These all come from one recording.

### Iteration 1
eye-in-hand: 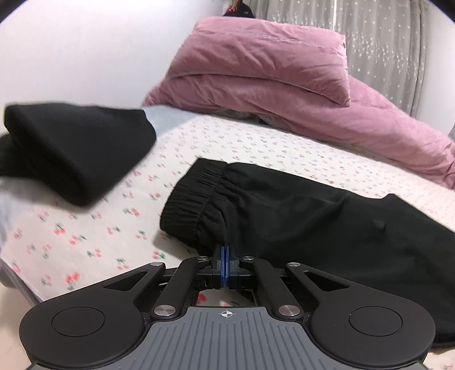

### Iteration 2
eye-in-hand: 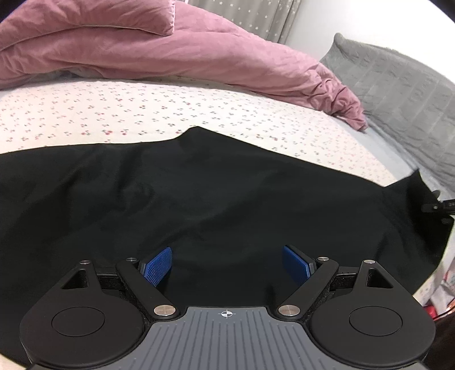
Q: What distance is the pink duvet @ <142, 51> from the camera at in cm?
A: Somewhere near 43 cm.
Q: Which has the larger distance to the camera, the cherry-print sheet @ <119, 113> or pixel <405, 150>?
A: Pixel <405, 150> is further away.
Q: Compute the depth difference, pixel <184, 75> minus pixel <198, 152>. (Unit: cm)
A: Pixel <184, 75> is 27 cm farther back.
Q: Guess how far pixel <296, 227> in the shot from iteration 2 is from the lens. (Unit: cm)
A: The depth is 23 cm.
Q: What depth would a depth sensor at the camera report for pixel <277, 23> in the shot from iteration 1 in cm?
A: Maybe 58 cm.
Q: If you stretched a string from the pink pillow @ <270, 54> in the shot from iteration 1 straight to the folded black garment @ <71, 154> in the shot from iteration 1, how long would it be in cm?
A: About 62 cm apart.
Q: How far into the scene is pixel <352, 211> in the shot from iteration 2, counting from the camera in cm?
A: It's roughly 29 cm from the lens.
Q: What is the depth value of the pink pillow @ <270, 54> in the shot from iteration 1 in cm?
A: About 56 cm.
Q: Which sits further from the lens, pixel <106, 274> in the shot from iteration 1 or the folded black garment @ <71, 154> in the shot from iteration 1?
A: The folded black garment @ <71, 154> in the shot from iteration 1 lies farther out.
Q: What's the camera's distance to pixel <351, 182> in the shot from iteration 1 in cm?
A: Looks like 40 cm.
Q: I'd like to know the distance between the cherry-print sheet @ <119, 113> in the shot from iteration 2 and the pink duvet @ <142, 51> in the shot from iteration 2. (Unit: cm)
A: Estimated: 25 cm.
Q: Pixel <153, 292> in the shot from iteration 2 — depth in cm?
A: It's 7 cm away.
